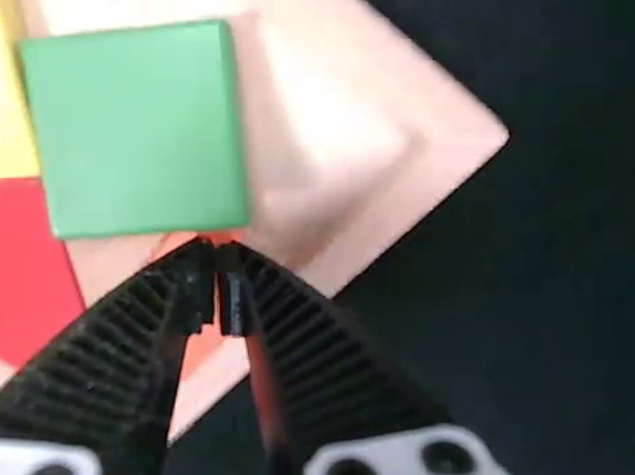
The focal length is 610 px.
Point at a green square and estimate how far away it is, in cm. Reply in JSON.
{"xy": [134, 129], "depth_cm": 11.6}
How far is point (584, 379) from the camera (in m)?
0.151
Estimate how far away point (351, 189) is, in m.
0.128
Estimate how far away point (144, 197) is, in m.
0.122
